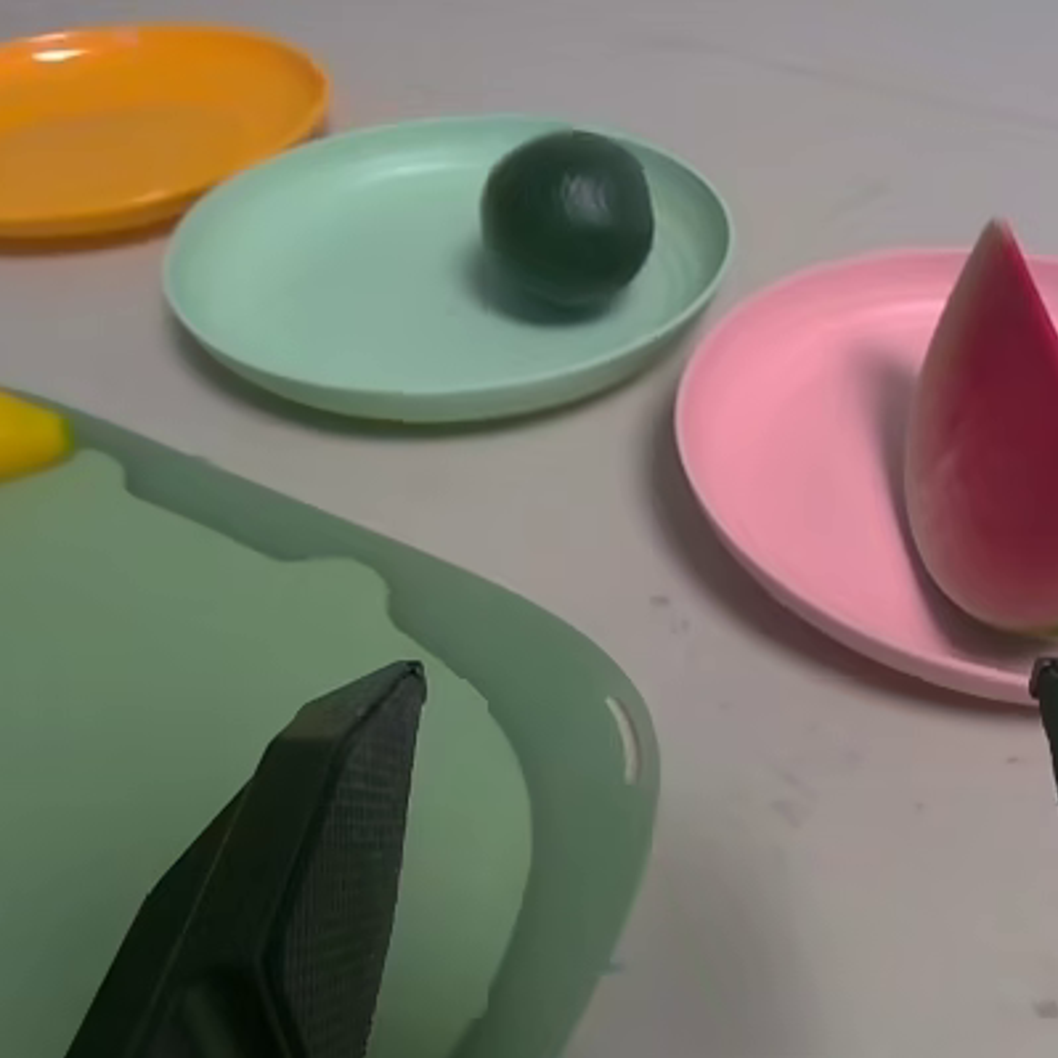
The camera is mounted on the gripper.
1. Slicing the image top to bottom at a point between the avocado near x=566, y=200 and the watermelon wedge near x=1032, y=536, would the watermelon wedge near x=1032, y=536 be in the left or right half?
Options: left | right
right
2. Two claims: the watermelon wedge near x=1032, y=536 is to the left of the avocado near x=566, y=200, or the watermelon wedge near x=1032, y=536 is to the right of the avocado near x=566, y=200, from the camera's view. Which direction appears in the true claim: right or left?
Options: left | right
right
